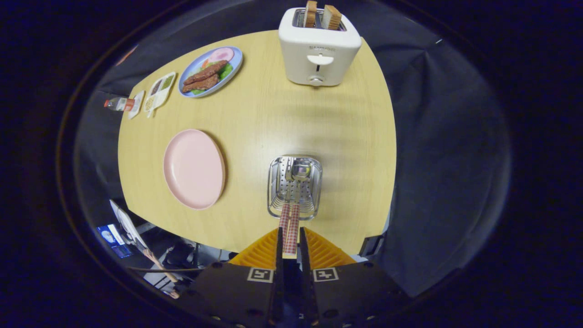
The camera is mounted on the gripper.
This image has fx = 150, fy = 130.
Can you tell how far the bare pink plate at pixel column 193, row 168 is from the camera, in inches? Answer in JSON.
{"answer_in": 11.9}
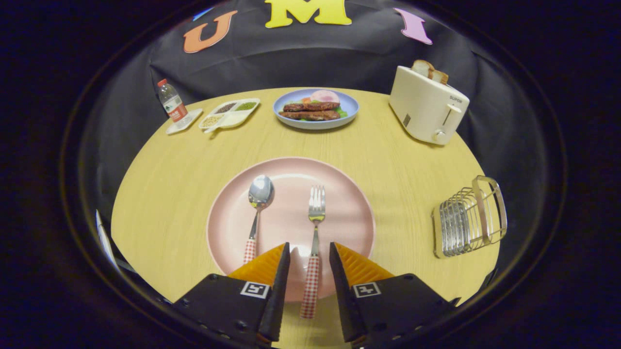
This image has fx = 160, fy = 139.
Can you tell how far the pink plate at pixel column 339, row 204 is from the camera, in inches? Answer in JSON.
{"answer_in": 8.0}
